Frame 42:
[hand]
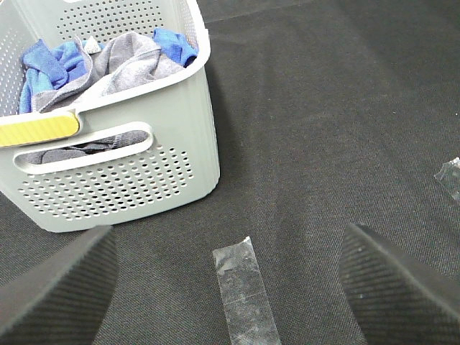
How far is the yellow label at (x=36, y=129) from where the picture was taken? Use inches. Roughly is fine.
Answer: Roughly 11 inches.
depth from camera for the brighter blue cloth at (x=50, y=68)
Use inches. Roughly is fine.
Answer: Roughly 20 inches.
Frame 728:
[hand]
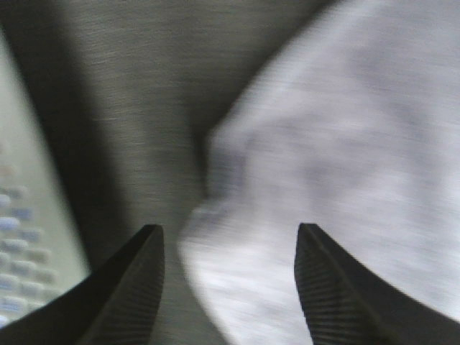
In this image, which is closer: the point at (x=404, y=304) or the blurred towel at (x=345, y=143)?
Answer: The point at (x=404, y=304).
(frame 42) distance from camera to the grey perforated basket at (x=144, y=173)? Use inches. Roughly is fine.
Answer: Roughly 14 inches.
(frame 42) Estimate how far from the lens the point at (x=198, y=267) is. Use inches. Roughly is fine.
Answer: Roughly 15 inches.
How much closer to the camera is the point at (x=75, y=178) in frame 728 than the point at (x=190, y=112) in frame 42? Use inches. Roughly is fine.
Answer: 6 inches.
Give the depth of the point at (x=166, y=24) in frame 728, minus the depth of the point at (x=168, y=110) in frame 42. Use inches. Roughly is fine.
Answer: -6 inches.
